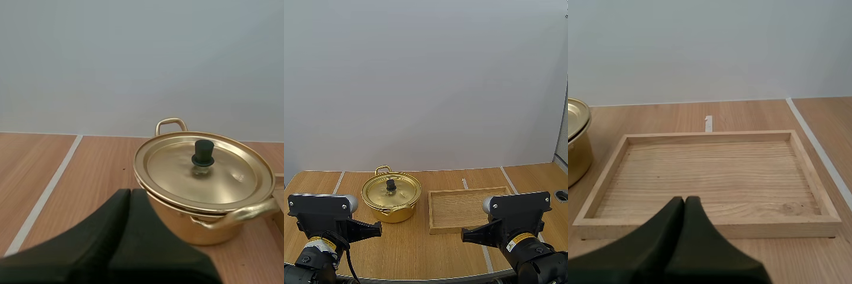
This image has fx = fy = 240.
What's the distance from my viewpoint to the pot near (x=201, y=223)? About 22.9 centimetres.
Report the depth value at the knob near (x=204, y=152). About 27.4 centimetres.
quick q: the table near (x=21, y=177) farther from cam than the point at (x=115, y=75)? No.
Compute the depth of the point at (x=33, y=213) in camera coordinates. About 31.7 centimetres.
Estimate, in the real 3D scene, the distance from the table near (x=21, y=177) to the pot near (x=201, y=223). About 29.5 centimetres.
